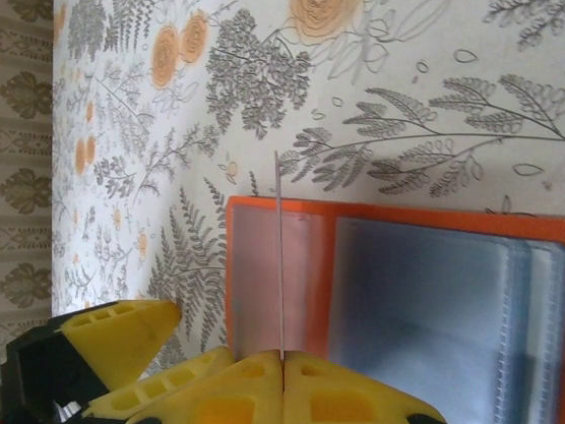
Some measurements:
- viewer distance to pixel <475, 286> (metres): 0.10
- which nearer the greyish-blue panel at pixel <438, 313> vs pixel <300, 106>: greyish-blue panel at pixel <438, 313>
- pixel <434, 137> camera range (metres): 0.12
